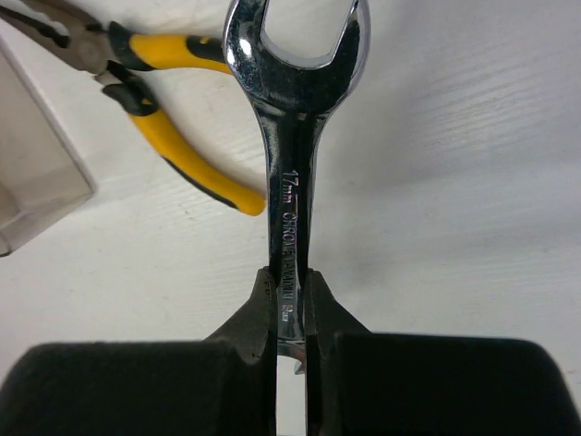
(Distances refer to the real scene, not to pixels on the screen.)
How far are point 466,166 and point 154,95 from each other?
0.15 meters

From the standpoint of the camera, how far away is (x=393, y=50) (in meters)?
0.14

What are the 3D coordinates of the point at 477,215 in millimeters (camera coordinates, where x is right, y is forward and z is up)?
(89, 170, 1)

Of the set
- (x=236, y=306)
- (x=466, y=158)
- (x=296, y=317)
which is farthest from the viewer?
(x=236, y=306)

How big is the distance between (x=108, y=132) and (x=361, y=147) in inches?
5.44

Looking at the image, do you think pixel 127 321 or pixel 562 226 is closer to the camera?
pixel 562 226

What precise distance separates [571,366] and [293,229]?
20.0cm

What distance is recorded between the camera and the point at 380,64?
0.15 metres

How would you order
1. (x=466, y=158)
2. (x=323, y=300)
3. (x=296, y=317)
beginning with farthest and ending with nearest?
(x=466, y=158)
(x=296, y=317)
(x=323, y=300)

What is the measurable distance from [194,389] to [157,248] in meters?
0.22

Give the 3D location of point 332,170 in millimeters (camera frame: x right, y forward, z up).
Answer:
(21, 177, 23)

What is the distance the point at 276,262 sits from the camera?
12.6cm

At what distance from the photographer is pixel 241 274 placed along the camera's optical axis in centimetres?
23.3

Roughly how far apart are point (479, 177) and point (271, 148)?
0.353ft

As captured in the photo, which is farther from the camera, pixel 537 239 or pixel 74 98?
pixel 74 98

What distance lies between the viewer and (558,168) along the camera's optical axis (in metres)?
0.15

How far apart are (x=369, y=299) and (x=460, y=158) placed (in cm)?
9.9

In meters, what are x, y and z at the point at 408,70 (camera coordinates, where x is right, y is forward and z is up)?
(0.048, 0.145, 0.059)

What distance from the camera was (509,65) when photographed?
0.443ft

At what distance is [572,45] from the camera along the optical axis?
0.13 meters

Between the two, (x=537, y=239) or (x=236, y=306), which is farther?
(x=236, y=306)

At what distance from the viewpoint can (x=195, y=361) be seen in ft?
0.11

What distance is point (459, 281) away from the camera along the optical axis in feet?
0.63
